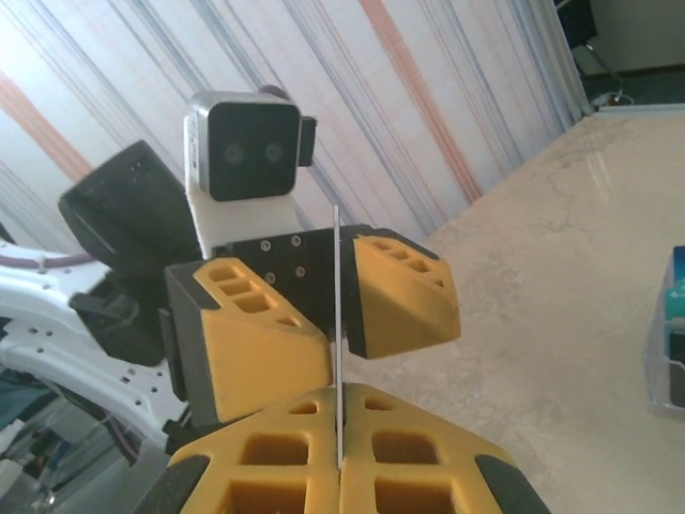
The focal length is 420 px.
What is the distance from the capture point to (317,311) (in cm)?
20.5

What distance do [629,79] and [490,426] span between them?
9.755 feet

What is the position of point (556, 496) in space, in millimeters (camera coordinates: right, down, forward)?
(165, 185, 320)

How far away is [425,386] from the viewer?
0.481 m

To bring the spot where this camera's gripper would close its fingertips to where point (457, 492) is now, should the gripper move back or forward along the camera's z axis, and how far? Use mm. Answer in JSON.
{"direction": "back", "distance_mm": 37}

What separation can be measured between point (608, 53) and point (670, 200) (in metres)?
2.636

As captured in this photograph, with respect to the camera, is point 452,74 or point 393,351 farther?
point 452,74

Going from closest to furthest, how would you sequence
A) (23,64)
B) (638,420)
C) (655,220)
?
(638,420) → (655,220) → (23,64)

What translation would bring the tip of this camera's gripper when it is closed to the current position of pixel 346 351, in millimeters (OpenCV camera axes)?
(8, 109, 525)

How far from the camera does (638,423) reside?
0.326 meters

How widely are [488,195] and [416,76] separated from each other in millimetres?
240

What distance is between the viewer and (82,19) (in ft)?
1.902

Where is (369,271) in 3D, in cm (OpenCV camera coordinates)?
(1.3, 0.7, 18.5)

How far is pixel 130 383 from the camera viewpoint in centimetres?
40.3

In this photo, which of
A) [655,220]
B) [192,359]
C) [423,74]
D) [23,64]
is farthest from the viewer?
[423,74]

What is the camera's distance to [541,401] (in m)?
0.387

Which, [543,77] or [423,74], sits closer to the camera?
[423,74]

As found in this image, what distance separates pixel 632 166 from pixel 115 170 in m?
0.634

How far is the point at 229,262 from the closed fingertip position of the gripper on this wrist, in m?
0.080

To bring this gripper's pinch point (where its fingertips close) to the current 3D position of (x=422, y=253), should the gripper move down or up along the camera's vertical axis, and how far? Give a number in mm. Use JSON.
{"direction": "up", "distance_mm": 34}

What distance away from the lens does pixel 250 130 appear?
17.3cm

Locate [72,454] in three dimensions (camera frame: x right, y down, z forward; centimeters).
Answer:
(-55.6, 41.5, 86.7)

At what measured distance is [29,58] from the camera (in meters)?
0.577

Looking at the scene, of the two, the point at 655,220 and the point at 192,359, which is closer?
the point at 192,359

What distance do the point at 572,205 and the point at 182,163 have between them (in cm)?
58.3

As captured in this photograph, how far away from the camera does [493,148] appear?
797mm

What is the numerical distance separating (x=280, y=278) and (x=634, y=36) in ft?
9.865
